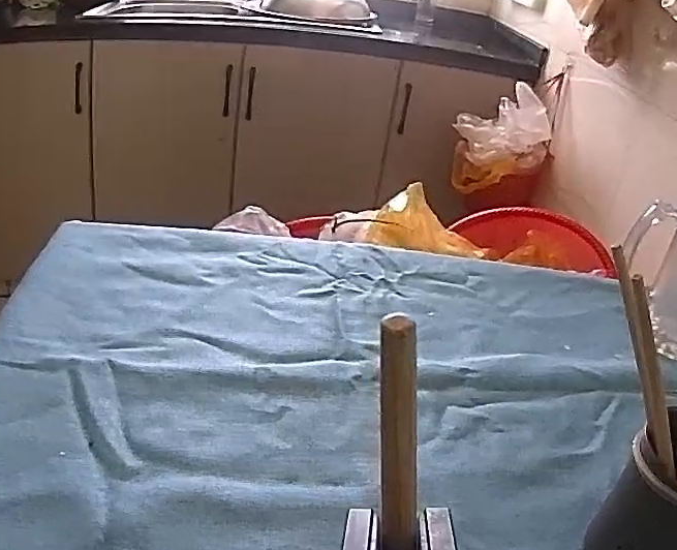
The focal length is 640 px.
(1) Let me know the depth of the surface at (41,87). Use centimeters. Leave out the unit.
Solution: 141
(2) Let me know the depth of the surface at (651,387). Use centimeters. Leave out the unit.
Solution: 29
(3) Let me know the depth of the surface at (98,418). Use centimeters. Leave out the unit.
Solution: 40
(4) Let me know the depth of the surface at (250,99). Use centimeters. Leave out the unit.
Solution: 148
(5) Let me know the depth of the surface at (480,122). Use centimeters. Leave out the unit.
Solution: 137
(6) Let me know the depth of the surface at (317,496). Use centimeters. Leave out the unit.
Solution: 37
